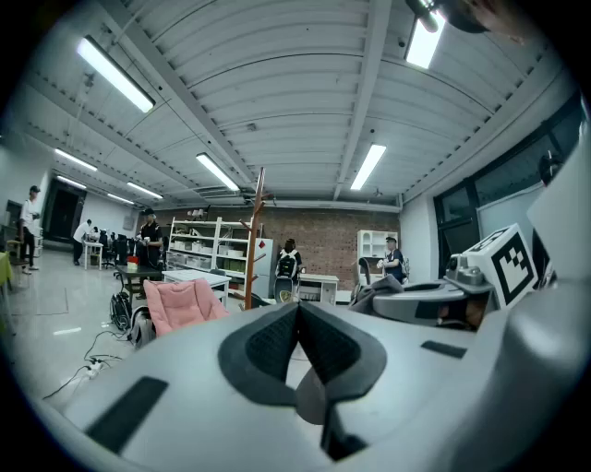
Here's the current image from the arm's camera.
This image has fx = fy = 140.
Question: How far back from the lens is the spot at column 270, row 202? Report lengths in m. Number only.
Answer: 3.37

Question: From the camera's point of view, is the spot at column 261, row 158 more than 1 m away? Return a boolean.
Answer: True

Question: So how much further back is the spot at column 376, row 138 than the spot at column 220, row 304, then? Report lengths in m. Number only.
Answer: 0.43

